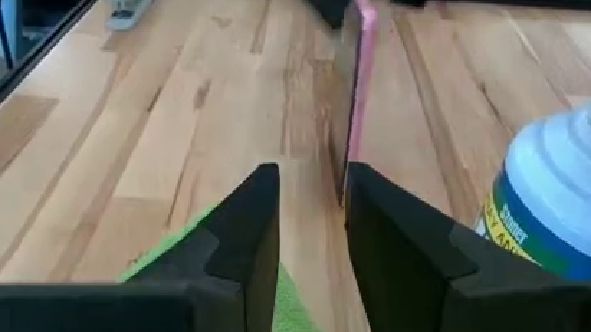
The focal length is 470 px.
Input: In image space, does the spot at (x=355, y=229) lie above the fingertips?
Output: no
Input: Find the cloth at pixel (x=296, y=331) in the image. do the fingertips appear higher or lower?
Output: higher
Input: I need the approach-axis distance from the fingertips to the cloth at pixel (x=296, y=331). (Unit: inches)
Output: 2.5 inches
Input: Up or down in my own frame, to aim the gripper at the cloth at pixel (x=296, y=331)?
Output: down
